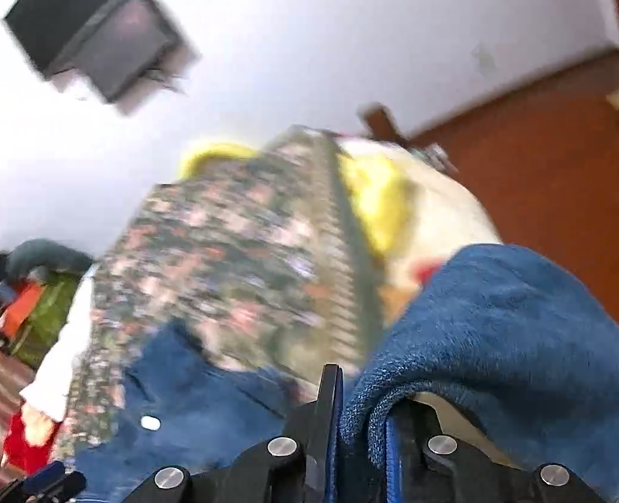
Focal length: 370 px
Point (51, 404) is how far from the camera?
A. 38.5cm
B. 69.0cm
B. 69.0cm

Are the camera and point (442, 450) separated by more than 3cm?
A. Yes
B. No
A. Yes

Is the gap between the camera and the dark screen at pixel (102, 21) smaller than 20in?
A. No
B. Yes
A. No

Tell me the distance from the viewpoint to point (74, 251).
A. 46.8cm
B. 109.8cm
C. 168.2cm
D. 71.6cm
C. 168.2cm

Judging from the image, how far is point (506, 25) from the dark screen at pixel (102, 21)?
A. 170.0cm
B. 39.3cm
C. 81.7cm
A. 170.0cm

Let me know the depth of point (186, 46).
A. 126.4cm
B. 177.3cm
A. 126.4cm

